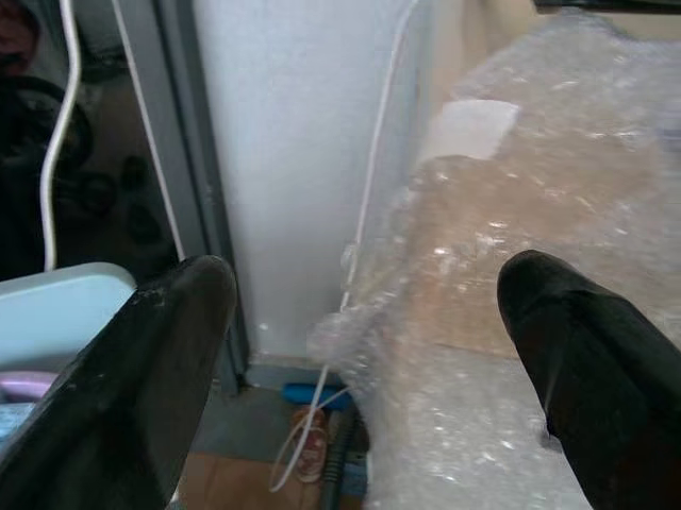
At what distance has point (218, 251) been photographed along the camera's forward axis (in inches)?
31.37

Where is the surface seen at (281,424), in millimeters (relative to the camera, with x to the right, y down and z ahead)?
(-138, 373, 941)

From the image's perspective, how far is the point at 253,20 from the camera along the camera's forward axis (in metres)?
0.62

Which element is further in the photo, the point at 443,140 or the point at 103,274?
the point at 103,274

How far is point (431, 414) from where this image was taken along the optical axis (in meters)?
0.18

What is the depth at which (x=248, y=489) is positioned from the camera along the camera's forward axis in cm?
84.9

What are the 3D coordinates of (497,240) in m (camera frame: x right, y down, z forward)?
(0.051, -0.004, 0.146)

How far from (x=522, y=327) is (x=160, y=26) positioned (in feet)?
2.15

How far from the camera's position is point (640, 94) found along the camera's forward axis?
6.40 inches

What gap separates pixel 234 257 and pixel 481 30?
0.67m

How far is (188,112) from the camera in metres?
0.66

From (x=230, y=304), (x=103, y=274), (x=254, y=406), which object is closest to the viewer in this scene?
(x=230, y=304)

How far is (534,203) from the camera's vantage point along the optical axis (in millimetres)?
148

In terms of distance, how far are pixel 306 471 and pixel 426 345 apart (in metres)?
0.80

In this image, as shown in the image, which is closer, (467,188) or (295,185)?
(467,188)

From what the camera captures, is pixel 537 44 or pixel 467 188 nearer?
pixel 467 188

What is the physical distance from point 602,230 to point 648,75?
0.07 meters

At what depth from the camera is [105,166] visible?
83.1cm

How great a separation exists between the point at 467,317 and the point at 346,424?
77.6 centimetres

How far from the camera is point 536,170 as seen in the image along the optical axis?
0.502 ft

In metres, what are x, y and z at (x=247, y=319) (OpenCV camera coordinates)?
(-0.209, 0.142, 0.931)

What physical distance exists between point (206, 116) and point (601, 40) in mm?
622

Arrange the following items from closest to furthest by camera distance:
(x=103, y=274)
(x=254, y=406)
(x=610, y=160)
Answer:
(x=610, y=160)
(x=103, y=274)
(x=254, y=406)
